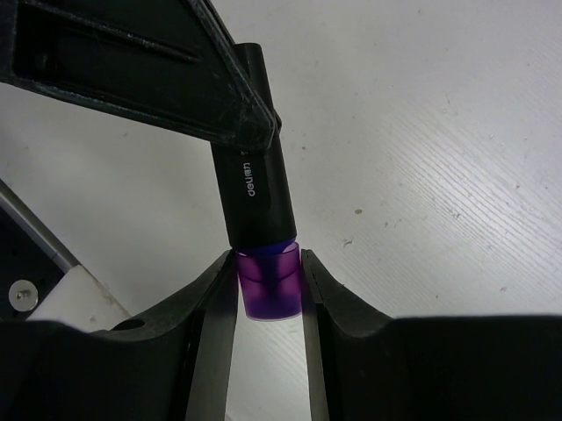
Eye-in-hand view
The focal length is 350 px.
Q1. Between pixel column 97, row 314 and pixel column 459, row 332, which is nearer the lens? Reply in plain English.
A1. Pixel column 459, row 332.

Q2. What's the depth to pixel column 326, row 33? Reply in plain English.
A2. Looks like 29.4cm.

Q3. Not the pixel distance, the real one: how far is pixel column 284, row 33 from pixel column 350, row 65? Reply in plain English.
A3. Close to 6.4cm.

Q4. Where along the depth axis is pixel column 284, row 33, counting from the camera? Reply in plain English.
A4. The depth is 29.9cm.

